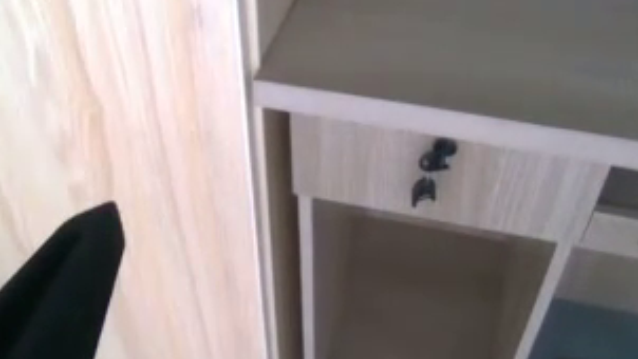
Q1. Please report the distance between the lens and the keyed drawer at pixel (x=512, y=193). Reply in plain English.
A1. I'd estimate 627 millimeters.

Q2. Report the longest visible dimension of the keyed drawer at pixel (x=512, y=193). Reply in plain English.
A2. around 272 millimeters

